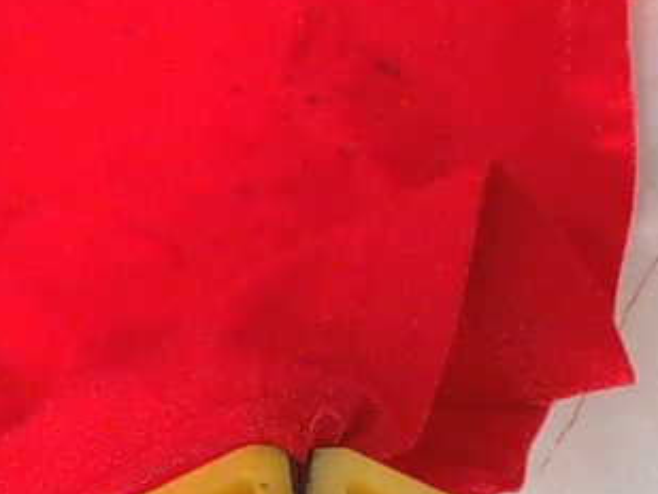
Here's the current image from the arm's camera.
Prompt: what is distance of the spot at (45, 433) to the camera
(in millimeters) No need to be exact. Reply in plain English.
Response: I'd say 240mm.

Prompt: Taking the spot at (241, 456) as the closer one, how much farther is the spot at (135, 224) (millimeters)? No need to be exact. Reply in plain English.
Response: I'd say 154mm.

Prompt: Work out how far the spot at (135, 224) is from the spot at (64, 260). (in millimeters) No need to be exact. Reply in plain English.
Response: Around 29mm.

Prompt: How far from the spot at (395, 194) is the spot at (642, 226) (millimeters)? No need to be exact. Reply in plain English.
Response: Roughly 58mm in a straight line.

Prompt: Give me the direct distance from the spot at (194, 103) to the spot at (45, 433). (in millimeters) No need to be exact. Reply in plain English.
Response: 104mm or so.

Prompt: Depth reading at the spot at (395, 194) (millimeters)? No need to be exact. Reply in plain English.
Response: About 210mm from the camera.

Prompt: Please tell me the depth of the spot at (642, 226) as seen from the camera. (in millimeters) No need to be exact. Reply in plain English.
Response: I'd estimate 191mm.

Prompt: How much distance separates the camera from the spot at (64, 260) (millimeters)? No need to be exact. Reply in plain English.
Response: The spot at (64, 260) sits about 253mm away.

